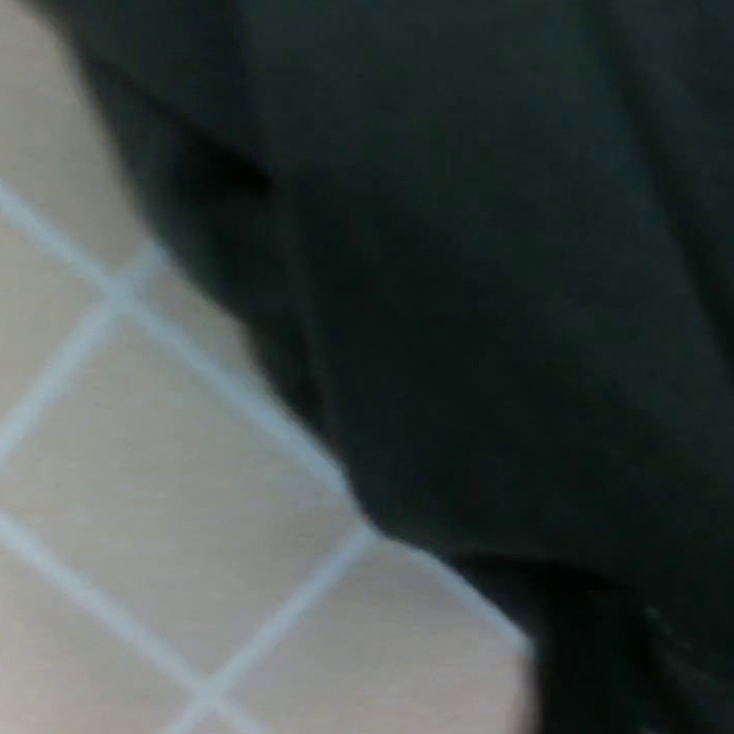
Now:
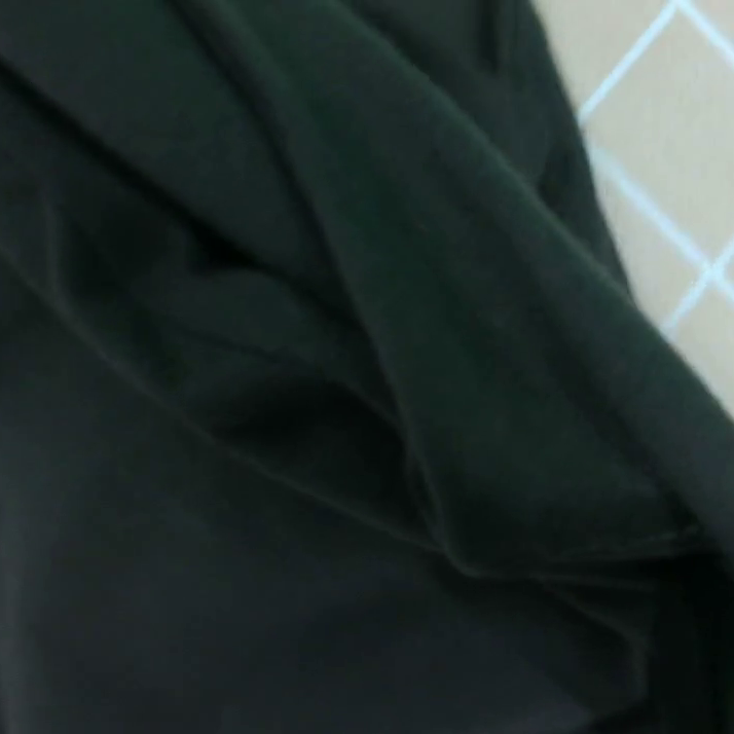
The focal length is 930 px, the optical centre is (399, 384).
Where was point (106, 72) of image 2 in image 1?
out of view
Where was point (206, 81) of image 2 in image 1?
out of view
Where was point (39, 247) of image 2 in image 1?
out of view
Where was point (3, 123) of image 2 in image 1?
out of view
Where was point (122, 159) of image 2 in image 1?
out of view
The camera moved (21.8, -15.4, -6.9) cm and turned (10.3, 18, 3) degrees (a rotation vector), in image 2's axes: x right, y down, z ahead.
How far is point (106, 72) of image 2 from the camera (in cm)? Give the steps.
In image 1: out of view, so can't triangulate
Depth by eye: about 19.2 cm
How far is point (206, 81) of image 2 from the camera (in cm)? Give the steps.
In image 1: out of view, so can't triangulate
Depth by eye: about 19.5 cm
